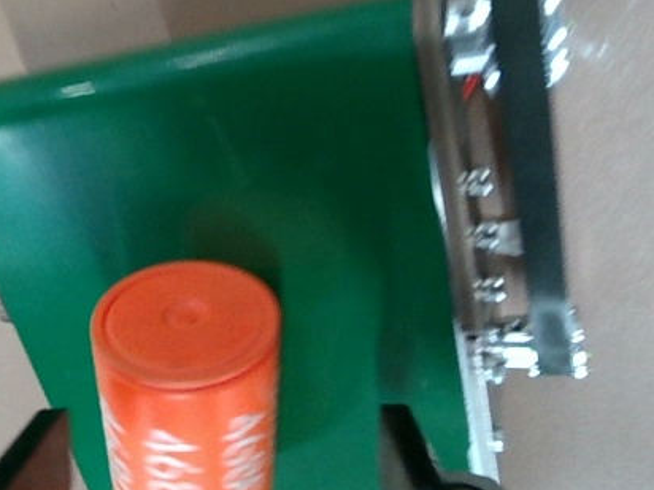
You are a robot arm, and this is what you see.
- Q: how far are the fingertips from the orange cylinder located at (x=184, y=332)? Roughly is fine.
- Roughly 0.04 m.
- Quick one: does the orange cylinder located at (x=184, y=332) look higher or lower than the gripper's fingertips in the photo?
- Higher.
